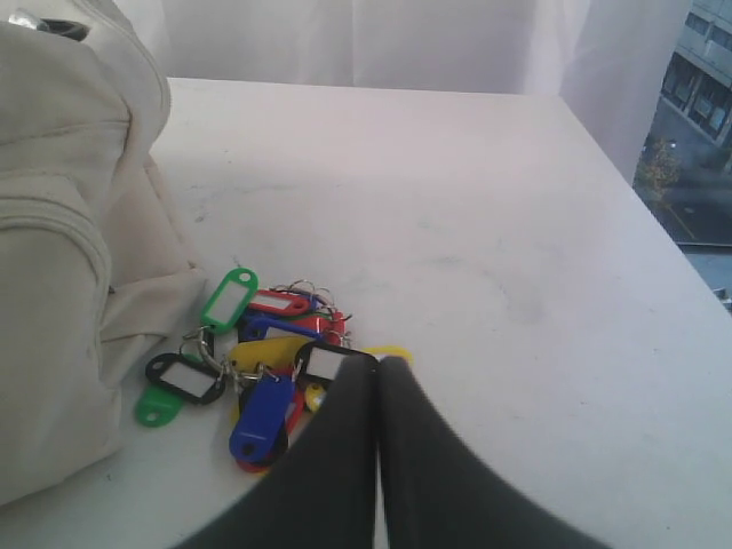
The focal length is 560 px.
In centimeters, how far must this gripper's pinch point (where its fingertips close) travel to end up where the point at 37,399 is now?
15.6

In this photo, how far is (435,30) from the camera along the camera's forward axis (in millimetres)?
730

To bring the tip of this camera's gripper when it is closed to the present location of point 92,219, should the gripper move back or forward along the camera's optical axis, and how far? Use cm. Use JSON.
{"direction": "forward", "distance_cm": 9.4}

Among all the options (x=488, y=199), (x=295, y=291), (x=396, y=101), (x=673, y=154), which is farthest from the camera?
(x=673, y=154)

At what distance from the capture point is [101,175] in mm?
226

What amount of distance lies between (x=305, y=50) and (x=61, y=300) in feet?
1.98

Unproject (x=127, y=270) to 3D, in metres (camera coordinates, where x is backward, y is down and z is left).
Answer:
(-0.324, 0.011, 0.136)

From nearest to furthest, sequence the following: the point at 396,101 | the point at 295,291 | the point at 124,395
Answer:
the point at 124,395
the point at 295,291
the point at 396,101

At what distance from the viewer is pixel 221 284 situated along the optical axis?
35.7 centimetres

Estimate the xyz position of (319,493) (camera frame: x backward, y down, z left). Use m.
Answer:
(-0.071, 0.030, 0.006)

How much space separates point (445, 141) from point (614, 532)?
1.348ft

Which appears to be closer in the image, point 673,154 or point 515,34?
point 515,34

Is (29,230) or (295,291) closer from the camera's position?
(29,230)

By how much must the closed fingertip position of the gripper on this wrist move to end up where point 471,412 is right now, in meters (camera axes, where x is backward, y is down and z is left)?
(-0.190, 0.055, -0.057)

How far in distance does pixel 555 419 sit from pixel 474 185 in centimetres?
25.7

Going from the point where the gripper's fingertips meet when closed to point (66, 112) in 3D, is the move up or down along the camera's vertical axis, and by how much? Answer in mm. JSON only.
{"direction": "up", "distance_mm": 86}

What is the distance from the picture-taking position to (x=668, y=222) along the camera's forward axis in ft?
5.76

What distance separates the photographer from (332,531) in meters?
0.06

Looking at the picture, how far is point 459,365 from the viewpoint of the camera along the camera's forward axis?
1.108ft

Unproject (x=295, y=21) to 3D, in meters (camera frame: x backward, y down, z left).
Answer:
(-0.718, -0.291, 0.088)

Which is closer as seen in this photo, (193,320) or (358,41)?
(193,320)

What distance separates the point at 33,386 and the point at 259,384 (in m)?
0.11

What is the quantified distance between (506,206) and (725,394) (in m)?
0.22

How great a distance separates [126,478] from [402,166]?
14.27 inches

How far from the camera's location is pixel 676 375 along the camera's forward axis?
339 millimetres

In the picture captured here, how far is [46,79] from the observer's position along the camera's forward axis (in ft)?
0.69

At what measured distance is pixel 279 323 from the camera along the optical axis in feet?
1.07
